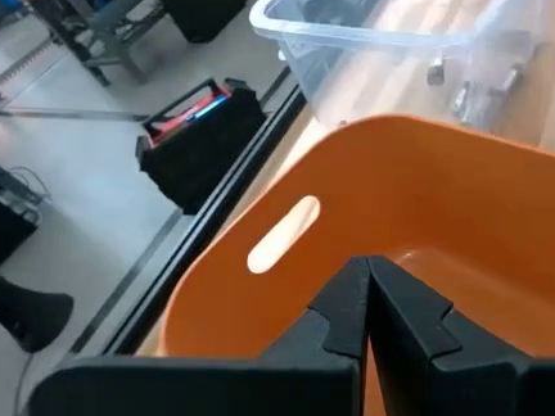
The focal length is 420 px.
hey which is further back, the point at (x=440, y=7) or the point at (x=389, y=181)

point at (x=440, y=7)

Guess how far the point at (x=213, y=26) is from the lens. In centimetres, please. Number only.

345.1

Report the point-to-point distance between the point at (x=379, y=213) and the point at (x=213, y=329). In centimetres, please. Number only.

13.5

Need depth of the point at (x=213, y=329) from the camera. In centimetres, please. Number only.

24.2

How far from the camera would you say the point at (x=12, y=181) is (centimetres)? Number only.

276.1

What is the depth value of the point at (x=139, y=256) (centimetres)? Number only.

199.9

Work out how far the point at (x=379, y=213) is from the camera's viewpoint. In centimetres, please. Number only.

29.1

